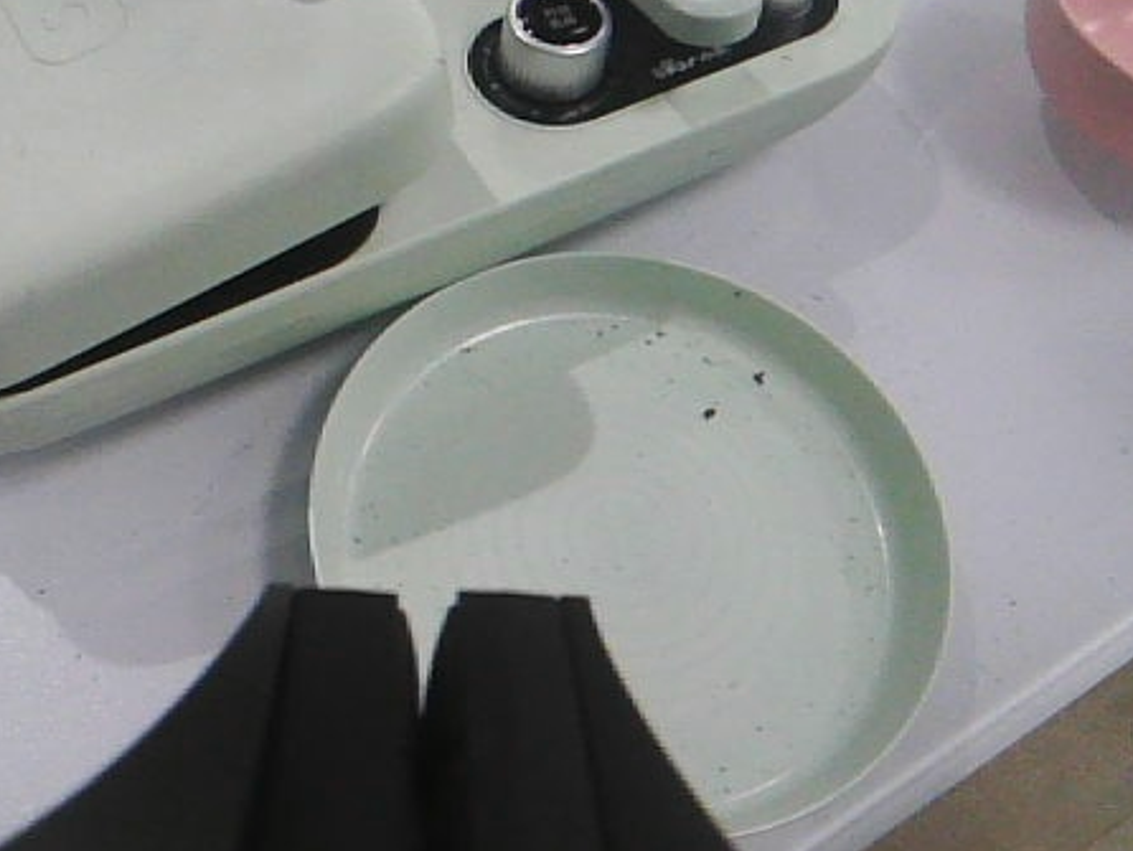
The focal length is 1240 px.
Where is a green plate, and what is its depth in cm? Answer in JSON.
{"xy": [621, 430], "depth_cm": 39.4}
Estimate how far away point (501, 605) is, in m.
0.112
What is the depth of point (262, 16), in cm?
32.2
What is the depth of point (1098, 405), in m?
0.417
